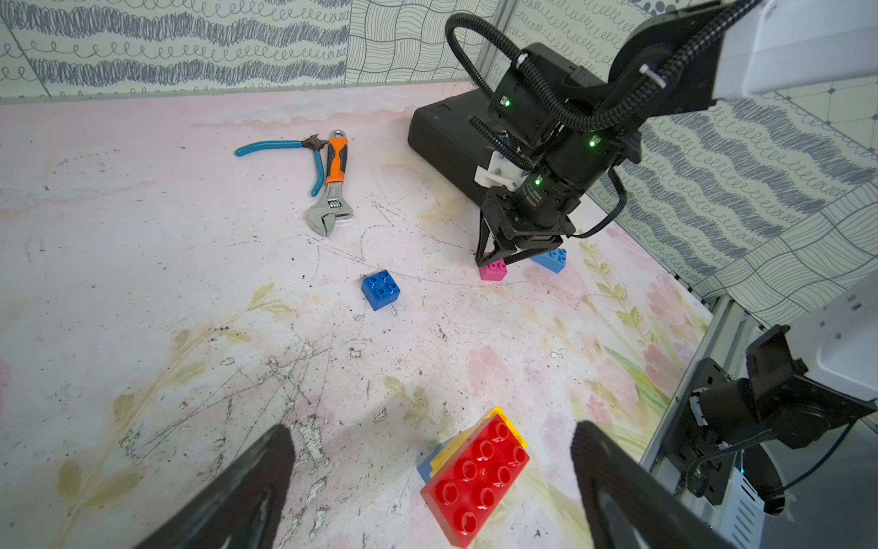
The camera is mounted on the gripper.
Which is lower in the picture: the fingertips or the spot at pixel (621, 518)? The spot at pixel (621, 518) is lower in the picture.
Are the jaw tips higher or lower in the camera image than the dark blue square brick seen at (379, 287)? In the camera image, the jaw tips appear lower than the dark blue square brick seen at (379, 287).
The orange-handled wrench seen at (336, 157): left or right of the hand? Pretty sure it's left.
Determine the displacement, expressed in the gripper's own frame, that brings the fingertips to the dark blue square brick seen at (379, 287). You'd move 5.9cm to the left, 8.4cm down and 23.2cm forward.
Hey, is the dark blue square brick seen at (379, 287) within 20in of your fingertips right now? Yep.
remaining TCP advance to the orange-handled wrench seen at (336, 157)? Close to 40.5cm.
